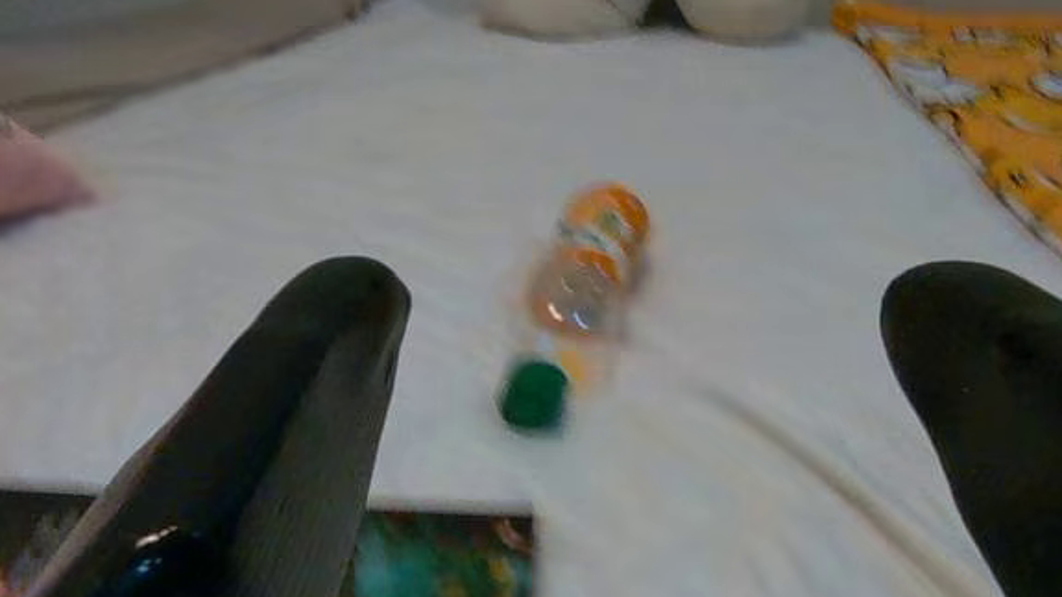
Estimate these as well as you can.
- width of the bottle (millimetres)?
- Looks like 56 mm.
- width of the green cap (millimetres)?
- Looks like 30 mm.
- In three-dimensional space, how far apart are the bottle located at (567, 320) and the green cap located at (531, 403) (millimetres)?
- The distance is about 67 mm.
